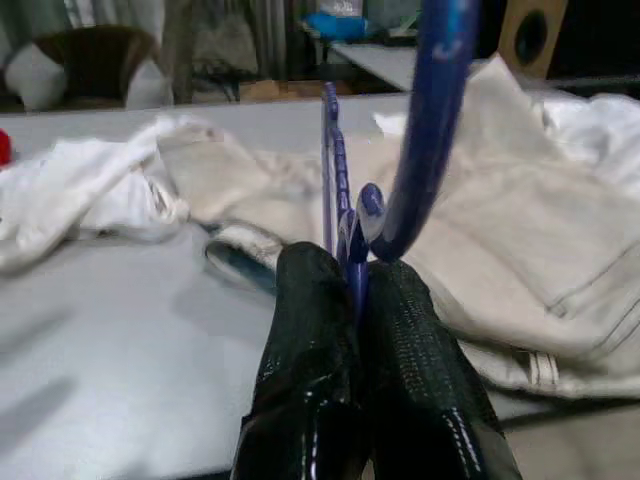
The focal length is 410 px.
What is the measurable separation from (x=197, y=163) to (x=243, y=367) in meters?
0.244

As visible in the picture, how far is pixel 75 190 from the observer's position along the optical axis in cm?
37.8

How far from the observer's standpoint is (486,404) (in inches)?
2.34

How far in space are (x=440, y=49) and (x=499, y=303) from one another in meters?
0.222

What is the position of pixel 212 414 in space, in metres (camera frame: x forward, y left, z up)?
(0.228, 0.060, -0.099)

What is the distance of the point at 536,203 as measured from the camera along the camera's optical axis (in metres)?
0.335

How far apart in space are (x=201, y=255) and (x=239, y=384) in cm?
14.3

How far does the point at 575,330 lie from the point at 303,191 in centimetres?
20.9

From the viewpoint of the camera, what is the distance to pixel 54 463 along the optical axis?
0.205 metres

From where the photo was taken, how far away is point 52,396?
237 mm

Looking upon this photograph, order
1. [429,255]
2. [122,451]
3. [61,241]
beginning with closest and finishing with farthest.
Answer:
[122,451] → [429,255] → [61,241]

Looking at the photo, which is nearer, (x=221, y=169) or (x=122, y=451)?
(x=122, y=451)

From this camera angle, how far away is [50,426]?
22.1 cm

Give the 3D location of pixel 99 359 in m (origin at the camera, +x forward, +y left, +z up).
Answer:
(0.259, 0.140, -0.078)

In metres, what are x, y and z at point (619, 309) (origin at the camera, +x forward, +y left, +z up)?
(0.234, -0.173, -0.042)

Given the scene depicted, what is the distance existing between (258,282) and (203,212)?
0.418 feet

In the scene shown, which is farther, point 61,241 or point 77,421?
point 61,241

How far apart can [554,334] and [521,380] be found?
0.101 ft

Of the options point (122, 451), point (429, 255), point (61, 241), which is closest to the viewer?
point (122, 451)

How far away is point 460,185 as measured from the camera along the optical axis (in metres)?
0.360

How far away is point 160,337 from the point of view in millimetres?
274

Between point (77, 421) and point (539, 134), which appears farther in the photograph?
point (539, 134)

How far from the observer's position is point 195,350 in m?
0.265
